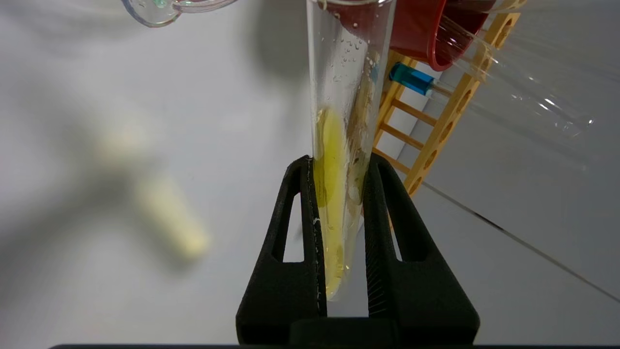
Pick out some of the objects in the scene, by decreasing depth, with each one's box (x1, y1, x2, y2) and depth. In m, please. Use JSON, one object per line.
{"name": "wooden rack", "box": [373, 13, 520, 196], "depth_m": 0.236}
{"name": "red plastic cup", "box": [327, 0, 488, 71], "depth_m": 0.145}

